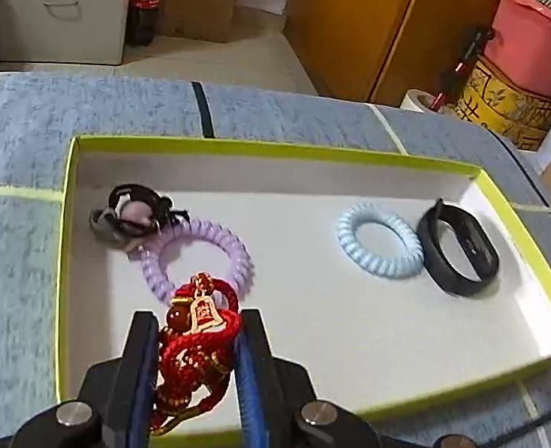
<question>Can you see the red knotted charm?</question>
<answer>Yes</answer>
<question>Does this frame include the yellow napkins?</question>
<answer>No</answer>
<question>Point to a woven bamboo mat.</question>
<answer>Not in the image</answer>
